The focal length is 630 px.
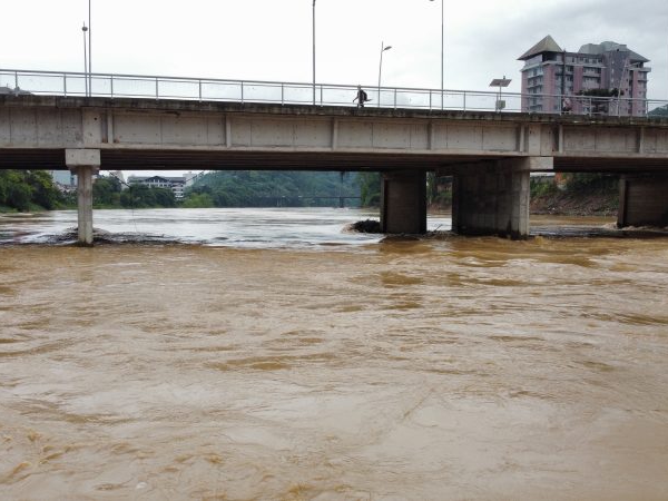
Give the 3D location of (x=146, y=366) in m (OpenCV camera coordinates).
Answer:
(-2.29, 1.42, 7.61)

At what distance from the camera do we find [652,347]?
359 inches

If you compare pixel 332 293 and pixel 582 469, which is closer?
pixel 582 469

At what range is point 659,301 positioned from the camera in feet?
44.7

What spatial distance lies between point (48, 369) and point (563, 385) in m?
5.95

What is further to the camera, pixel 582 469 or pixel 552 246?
pixel 552 246

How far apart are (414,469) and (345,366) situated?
2.96 m

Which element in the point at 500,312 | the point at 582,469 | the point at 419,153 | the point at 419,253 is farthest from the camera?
the point at 419,153

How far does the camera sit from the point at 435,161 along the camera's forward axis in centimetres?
3698

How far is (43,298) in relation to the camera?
1310 centimetres

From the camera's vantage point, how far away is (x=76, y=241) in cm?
3052

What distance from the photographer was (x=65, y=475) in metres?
4.54

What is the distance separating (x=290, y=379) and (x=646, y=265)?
18460 mm

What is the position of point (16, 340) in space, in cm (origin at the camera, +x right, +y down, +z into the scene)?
(-462, 130, 898)

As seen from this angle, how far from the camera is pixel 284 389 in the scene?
6793mm

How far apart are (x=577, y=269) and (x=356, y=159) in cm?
1616

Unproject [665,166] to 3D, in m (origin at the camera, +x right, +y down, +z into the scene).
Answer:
(21.43, -5.45, 42.44)

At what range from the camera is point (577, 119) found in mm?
32361

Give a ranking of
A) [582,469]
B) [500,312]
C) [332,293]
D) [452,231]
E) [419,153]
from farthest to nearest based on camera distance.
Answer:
[452,231] > [419,153] > [332,293] > [500,312] > [582,469]

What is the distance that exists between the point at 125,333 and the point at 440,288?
812 centimetres

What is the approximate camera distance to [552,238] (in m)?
36.5

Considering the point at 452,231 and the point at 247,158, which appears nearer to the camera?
the point at 247,158

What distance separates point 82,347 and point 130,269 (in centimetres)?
1090
